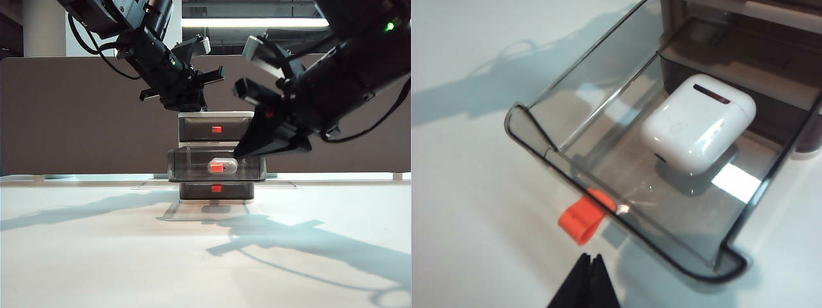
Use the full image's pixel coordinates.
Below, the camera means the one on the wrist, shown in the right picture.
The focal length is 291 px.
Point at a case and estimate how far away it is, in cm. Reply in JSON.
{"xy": [698, 123], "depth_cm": 14.4}
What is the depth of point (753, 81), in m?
0.182
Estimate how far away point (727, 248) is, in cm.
9.7
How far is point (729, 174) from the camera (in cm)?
21.0
